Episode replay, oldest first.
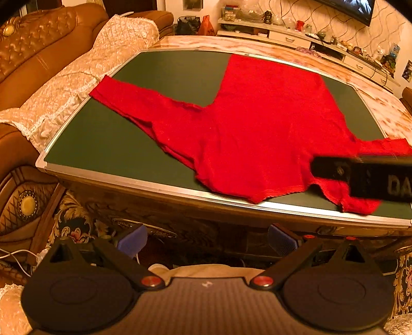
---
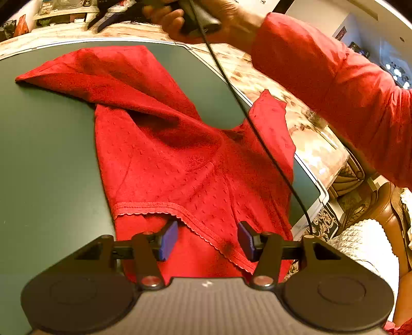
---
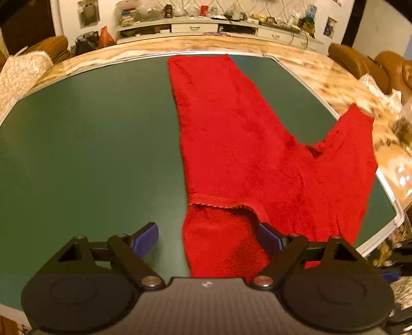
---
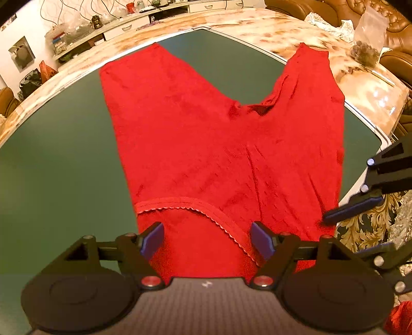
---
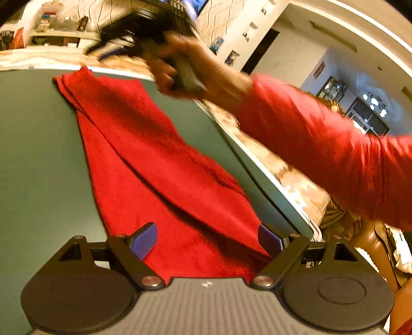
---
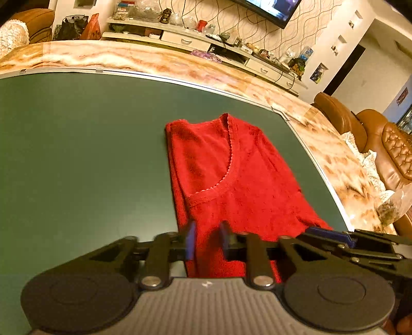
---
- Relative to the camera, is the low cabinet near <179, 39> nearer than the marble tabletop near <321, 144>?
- No.
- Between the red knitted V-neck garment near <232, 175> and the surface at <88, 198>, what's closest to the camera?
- The surface at <88, 198>.
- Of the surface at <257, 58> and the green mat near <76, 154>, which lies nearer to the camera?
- The green mat near <76, 154>.
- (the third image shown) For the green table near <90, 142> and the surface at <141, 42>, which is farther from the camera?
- The surface at <141, 42>.
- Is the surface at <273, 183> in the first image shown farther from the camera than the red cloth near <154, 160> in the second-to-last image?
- Yes.
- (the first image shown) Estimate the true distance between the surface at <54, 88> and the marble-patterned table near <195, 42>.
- Approximately 788 millimeters.
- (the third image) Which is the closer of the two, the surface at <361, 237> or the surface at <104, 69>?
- The surface at <361, 237>.
